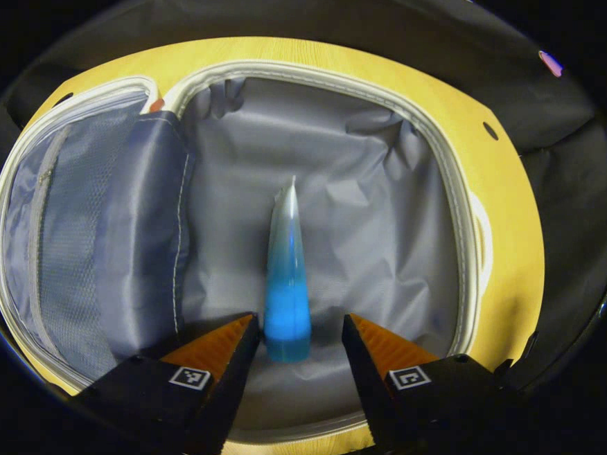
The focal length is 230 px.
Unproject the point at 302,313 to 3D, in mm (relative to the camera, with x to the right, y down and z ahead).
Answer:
(-1, 56, 120)

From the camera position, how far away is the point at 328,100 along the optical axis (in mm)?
152

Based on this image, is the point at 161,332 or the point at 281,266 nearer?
the point at 161,332

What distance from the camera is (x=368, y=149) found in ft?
0.604

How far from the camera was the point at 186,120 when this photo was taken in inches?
4.39

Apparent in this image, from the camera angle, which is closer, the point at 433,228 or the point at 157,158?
the point at 157,158

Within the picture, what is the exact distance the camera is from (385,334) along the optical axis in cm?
10.4

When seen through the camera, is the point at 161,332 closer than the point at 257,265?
Yes

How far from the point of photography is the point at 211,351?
8.3 centimetres

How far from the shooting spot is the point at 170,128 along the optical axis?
0.305 feet

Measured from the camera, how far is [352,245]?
0.536 ft

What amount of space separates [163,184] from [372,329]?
0.143m

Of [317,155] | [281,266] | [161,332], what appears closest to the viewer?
[161,332]

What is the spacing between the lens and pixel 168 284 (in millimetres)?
92

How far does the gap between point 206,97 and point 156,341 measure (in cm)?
17.5

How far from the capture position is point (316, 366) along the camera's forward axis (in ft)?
0.435

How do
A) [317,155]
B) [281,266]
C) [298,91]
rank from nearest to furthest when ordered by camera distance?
1. [281,266]
2. [298,91]
3. [317,155]

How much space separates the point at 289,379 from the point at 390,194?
0.184 m

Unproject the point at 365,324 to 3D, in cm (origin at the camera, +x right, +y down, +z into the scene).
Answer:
(3.7, 6.6, 11.9)

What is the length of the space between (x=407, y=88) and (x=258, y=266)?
0.387 meters

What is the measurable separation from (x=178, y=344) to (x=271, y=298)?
63 mm

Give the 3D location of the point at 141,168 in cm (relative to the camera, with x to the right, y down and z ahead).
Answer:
(-7.8, -3.2, 8.3)

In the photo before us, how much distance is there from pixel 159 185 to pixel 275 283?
86 millimetres
